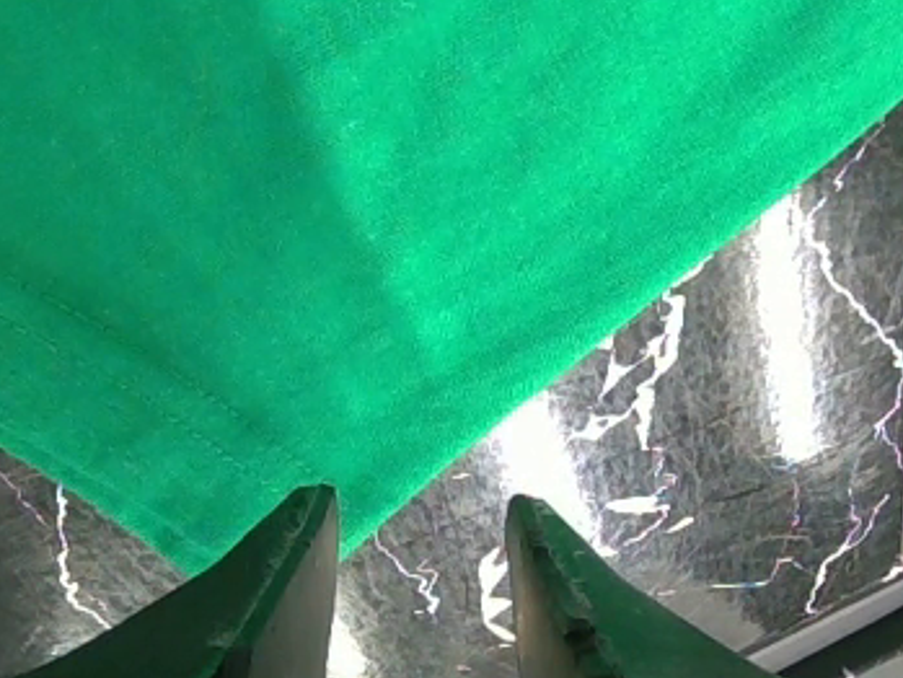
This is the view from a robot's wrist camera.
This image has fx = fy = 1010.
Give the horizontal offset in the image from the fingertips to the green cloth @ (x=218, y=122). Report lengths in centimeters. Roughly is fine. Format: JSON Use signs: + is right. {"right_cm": -3}
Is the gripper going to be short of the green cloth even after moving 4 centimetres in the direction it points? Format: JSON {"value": false}
